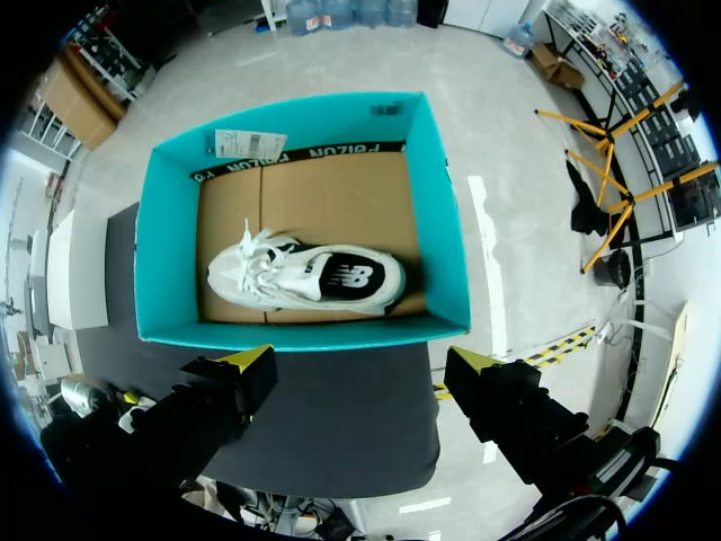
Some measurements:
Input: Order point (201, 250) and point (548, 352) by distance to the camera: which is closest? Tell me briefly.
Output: Looking at point (201, 250) and point (548, 352), what sits nearer the lens is point (201, 250).
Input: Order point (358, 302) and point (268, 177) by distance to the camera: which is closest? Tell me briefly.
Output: Looking at point (358, 302) and point (268, 177), what sits nearer the lens is point (358, 302).
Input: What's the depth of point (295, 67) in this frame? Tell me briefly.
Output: Point (295, 67) appears at a camera distance of 123.8 cm.
